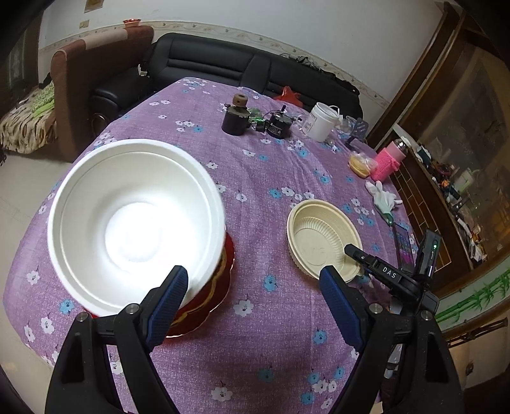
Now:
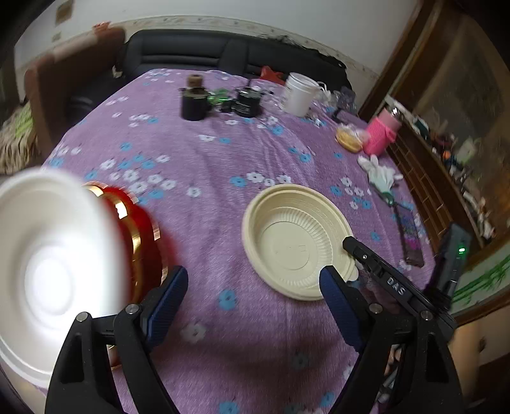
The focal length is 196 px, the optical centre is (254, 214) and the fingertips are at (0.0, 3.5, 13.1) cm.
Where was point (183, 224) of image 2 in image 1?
[234, 222]
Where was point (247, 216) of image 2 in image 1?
[290, 220]
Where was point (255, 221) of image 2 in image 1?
[293, 225]
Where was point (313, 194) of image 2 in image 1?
[334, 209]
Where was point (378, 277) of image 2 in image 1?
[375, 268]
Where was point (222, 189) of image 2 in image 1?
[264, 198]
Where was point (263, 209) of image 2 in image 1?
[298, 216]
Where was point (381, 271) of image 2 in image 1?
[377, 263]
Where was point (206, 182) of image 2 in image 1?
[250, 190]
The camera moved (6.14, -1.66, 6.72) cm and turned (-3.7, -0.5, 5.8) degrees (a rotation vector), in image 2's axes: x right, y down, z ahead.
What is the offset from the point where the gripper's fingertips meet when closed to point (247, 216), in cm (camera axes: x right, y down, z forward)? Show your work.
Same point in image 1: (290, 220)
Lens distortion: small
Corrected for the turn = (290, 220) rotated by (3.7, 0.5, -5.8) degrees = (292, 204)
Parallax in x = 292 - 247 = 45 px
Pixels from centre = 292 - 254 = 38 px
Depth = (focal length * move right - pixels from centre * move ahead) / parallax = (196 * 6.14 - 38 * 6.72) / 45 = (1203.44 - 255.36) / 45 = 948.08 / 45 = 21.1 cm
Right of the camera = (x - centre x) * depth / focal length = (247 - 254) * 21.1 / 196 = -0.8 cm
Down from the camera = (y - centre y) * depth / focal length = (216 - 214) * 21.1 / 196 = 0.2 cm
Offset = (right, down, depth) - fingertips = (-0.8, 0.2, 21.1) - (0.0, 3.5, 13.1) = (-0.8, -3.3, 8.0) cm
Would the fingertips close on that exact spot? no
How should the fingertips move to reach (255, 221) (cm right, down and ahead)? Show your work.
Same point in image 1: (293, 225)
Lens distortion: small
Corrected for the turn = (293, 225) rotated by (3.7, 0.5, -5.8) degrees = (295, 208)
Parallax in x = 295 - 255 = 40 px
Pixels from centre = 295 - 254 = 41 px
Depth = (focal length * move right - pixels from centre * move ahead) / parallax = (196 * 6.14 - 41 * 6.72) / 40 = (1203.44 - 275.52) / 40 = 927.92 / 40 = 23.2 cm
Right of the camera = (x - centre x) * depth / focal length = (255 - 254) * 23.2 / 196 = 0.1 cm
Down from the camera = (y - centre y) * depth / focal length = (221 - 214) * 23.2 / 196 = 0.8 cm
Offset = (right, down, depth) - fingertips = (0.1, 0.8, 23.2) - (0.0, 3.5, 13.1) = (0.1, -2.7, 10.1) cm
Would the fingertips close on that exact spot? no
